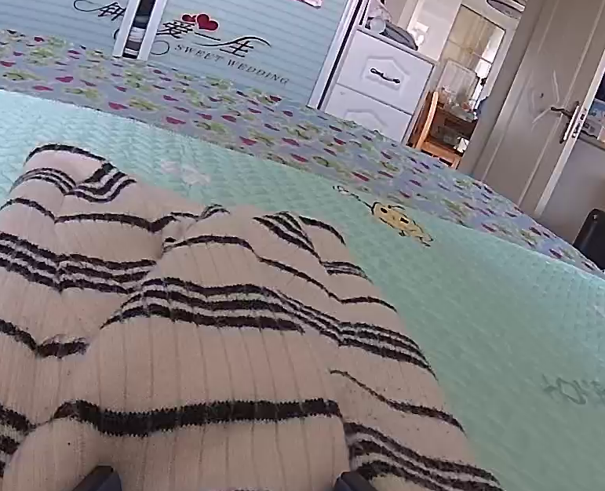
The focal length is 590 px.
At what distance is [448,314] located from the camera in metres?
0.419

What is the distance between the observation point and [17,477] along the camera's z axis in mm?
113

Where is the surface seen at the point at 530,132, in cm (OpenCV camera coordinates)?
(113.6, -58.5, 272.7)

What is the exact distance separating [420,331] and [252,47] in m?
1.961

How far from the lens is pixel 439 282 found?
1.606 ft

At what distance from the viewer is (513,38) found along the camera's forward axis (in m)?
3.136

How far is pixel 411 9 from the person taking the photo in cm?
269.3

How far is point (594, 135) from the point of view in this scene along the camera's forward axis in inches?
100.43

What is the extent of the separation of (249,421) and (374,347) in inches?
4.54

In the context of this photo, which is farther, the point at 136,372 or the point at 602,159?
the point at 602,159

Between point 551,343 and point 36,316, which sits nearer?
point 36,316

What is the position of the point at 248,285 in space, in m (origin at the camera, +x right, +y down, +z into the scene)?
(-0.019, 0.014, 0.200)

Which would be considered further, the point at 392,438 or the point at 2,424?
the point at 392,438

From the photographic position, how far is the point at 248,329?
0.576 feet

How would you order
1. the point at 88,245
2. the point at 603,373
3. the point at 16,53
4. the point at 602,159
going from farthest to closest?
the point at 602,159 → the point at 16,53 → the point at 603,373 → the point at 88,245

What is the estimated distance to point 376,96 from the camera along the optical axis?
7.590 ft

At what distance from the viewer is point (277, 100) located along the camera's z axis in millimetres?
1298

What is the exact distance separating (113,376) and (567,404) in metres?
0.323

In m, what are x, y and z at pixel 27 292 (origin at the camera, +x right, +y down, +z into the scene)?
(-0.093, 0.014, 0.182)

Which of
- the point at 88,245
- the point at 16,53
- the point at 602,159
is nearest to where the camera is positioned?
the point at 88,245

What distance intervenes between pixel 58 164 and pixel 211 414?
22.1cm

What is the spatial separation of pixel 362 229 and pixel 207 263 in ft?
1.164

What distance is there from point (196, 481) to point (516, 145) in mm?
2986
